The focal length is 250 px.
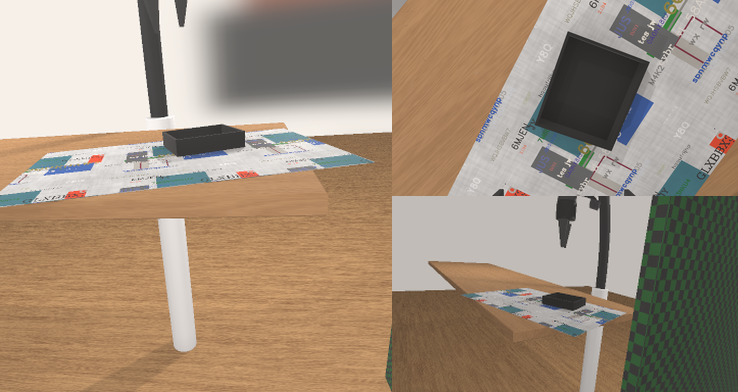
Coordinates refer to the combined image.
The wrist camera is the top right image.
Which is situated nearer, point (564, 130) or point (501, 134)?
point (564, 130)

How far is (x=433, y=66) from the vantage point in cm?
36.6

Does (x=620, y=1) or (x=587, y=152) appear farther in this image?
(x=587, y=152)

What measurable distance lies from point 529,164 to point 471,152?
0.09 meters

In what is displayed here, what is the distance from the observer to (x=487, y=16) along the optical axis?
35.2cm

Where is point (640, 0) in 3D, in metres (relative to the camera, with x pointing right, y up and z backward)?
(0.103, 0.132, -0.348)

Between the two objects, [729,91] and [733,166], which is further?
[733,166]

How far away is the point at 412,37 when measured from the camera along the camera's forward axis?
0.36 m

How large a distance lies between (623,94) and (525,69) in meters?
0.15

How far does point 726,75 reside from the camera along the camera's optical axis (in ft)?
1.22

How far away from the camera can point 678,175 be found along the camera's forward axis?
40.5 cm

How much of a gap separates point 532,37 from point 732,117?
1.052ft

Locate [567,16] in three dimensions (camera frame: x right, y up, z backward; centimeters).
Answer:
(0.3, 11.3, -35.2)

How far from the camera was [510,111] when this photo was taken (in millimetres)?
381

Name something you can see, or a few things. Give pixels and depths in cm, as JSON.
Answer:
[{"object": "tray", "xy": [591, 91], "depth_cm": 37.2}]

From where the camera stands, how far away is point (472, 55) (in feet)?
1.19

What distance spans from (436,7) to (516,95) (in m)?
0.16

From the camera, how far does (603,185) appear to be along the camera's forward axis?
40.8 cm
